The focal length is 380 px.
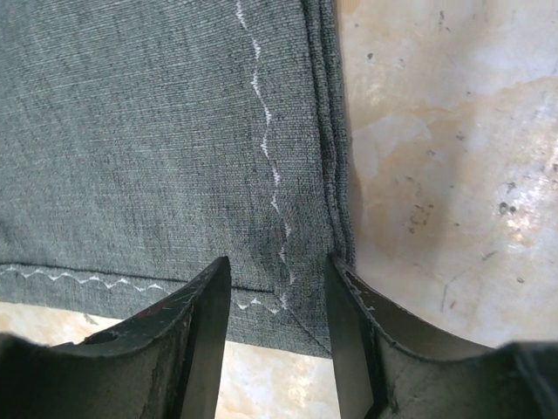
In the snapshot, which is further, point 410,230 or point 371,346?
point 410,230

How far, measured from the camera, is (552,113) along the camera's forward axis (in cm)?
10.7

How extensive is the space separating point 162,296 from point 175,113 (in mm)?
92

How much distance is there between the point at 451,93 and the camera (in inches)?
4.59

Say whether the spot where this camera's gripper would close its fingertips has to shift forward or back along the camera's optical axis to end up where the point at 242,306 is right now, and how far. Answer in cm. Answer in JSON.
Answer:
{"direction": "forward", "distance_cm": 2.0}

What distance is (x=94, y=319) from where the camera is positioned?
235mm

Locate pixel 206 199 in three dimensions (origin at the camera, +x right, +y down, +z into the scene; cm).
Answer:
(-3.1, -0.4, 16.2)

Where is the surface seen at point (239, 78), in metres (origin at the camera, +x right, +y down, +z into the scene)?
(-0.015, -0.048, 0.139)

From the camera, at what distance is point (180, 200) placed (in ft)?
0.551

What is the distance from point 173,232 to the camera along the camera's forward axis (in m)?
0.175

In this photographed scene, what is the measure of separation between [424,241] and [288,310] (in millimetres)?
63

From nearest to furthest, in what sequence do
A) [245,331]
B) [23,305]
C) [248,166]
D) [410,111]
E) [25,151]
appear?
[410,111], [248,166], [245,331], [25,151], [23,305]

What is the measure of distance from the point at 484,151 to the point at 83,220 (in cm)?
18.7

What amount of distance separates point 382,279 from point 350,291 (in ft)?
0.159

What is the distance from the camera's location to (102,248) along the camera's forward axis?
20.0 centimetres

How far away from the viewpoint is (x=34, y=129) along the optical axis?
18.9cm

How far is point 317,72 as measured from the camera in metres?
0.127

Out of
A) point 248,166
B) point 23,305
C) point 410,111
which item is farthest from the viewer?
point 23,305

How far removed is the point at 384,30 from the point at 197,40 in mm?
68

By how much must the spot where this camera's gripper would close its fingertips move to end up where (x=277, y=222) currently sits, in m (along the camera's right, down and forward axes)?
(0.000, -0.016, 0.001)

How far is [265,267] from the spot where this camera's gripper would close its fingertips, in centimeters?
1.2

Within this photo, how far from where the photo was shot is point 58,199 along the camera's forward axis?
199mm

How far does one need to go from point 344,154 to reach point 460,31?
0.051m

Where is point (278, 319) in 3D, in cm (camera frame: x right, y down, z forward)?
(0.0, 4.8, 16.4)

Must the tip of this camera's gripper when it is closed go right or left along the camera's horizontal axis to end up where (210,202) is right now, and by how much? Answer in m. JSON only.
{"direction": "left", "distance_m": 0.029}

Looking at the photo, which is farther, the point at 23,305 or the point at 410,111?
the point at 23,305
